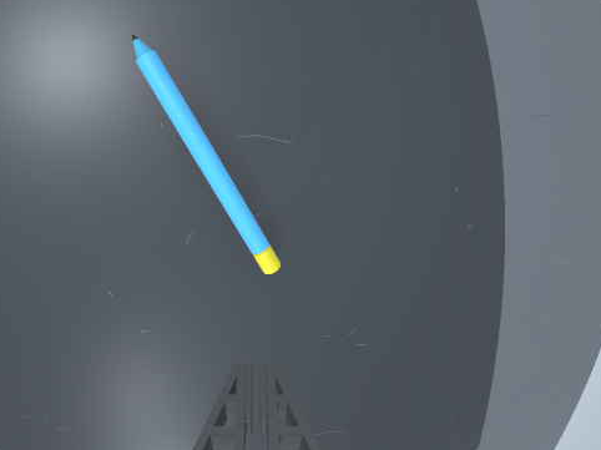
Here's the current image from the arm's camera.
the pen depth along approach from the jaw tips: 3.3 inches
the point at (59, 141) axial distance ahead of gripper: 3.3 inches
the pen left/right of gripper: Left
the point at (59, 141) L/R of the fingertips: Left
